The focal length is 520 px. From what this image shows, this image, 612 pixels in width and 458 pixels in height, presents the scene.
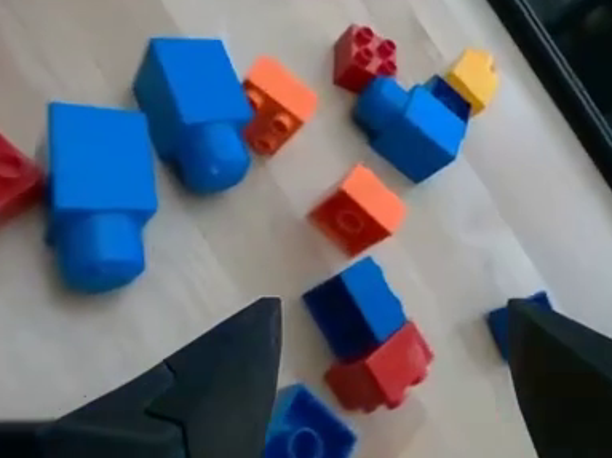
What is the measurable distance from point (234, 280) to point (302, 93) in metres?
0.088

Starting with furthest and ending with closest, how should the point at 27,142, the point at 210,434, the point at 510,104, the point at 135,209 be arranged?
the point at 510,104 → the point at 27,142 → the point at 135,209 → the point at 210,434

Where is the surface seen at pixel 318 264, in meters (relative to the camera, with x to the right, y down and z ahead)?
(0.006, 0.016, 0.240)

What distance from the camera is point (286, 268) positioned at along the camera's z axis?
9.06 inches

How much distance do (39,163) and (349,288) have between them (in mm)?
120

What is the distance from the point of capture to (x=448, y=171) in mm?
317

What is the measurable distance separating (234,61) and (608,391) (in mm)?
234

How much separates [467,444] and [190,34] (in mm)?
238

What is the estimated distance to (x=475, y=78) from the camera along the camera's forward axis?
315 millimetres

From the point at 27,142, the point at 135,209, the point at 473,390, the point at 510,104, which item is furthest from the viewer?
the point at 510,104

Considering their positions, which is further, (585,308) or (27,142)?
(585,308)

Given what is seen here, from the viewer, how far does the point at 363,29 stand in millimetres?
288

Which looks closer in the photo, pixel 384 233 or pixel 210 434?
pixel 210 434

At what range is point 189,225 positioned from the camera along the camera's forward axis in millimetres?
214

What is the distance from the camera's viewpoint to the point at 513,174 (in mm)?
352

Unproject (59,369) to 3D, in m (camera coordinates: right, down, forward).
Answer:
(-0.079, 0.045, 0.172)

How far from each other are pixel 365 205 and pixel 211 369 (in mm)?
161

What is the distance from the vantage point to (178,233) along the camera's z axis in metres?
0.211

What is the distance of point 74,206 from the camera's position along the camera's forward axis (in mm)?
163

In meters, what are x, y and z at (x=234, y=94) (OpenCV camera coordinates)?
(-0.029, -0.054, 0.212)

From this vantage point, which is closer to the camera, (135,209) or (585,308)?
(135,209)

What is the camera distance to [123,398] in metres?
0.066

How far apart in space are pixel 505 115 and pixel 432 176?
0.115m
